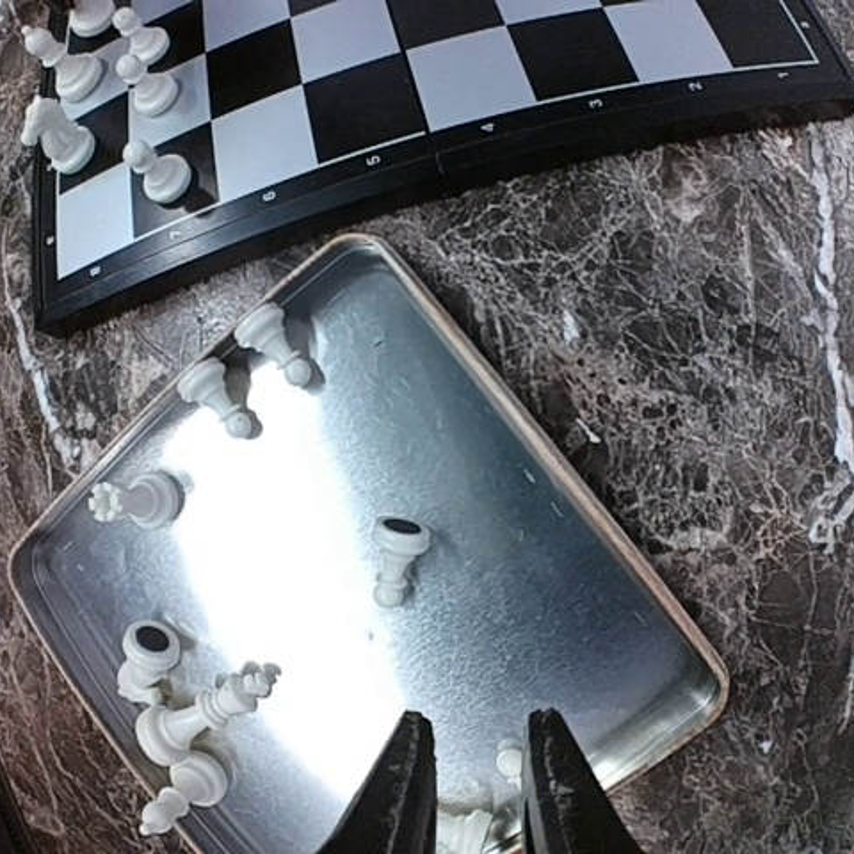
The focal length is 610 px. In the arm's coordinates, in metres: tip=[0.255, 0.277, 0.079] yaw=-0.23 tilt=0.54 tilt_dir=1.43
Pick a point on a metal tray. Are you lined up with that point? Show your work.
Metal tray: at (538, 609)
Going straight down, the gripper lands at: (493, 640)
Offset right in the image ≈ 0.012 m
Offset up in the image ≈ 0.009 m
Image right, in the arm's axes = (cos(yaw), sin(yaw)) = (cos(-0.23), sin(-0.23)) = (0.974, -0.228)
Image up, in the arm's axes = (-sin(yaw), cos(yaw)) = (0.228, 0.974)
Move = offset right · image right + offset up · image up = 0.012 · (0.974, -0.228) + 0.009 · (0.228, 0.974) = (0.014, 0.006) m
Goal = tip + move = (0.255, 0.277) + (0.014, 0.006) = (0.269, 0.283) m
Length of the move = √(0.014² + 0.006²) = 0.015 m
Lined up (within 0.02 m)? 0.015 < 0.02, so yes
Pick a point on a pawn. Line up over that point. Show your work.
Pawn: at (155, 89)
Going straight down, the gripper lands at: (493, 640)
Offset right in the image ≈ -0.105 m
Offset up in the image ≈ 0.167 m
Image right, in the arm's axes = (cos(yaw), sin(yaw)) = (cos(-0.23), sin(-0.23)) = (0.974, -0.228)
Image up, in the arm's axes = (-sin(yaw), cos(yaw)) = (0.228, 0.974)
Move = offset right · image right + offset up · image up = -0.105 · (0.974, -0.228) + 0.167 · (0.228, 0.974) = (-0.064, 0.187) m
Goal = tip + move = (0.255, 0.277) + (-0.064, 0.187) = (0.191, 0.464) m
Length of the move = √((-0.064)² + 0.187²) = 0.198 m
Already lined up (within 0.02 m)? 0.198 ≥ 0.02, so no
